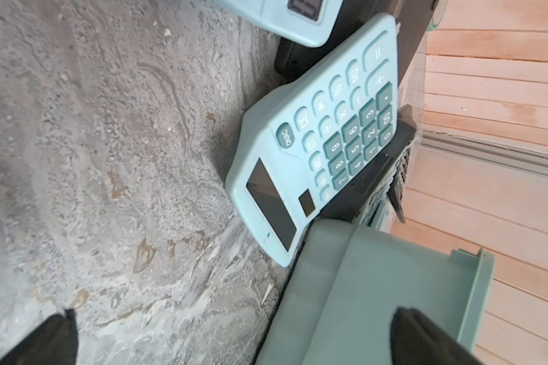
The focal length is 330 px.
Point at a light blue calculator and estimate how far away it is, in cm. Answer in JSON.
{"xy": [319, 126], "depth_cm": 20.2}
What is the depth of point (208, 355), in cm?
23.5
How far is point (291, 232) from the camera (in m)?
0.236
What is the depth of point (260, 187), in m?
0.192
